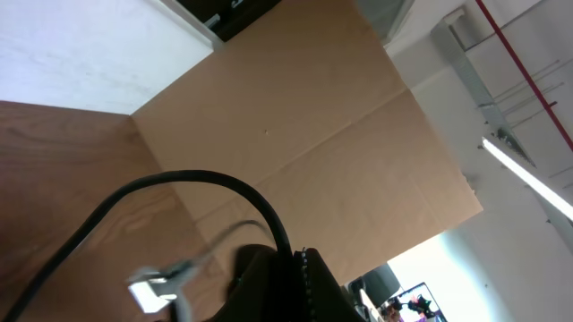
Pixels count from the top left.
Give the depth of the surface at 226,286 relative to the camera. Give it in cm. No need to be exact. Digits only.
90
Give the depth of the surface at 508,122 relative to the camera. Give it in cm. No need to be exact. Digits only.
282
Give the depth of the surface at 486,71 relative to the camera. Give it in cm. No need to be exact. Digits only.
282
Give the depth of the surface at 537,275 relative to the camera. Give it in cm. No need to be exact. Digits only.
321
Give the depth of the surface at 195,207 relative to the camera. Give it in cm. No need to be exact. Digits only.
93
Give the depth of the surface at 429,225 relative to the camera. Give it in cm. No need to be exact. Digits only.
82
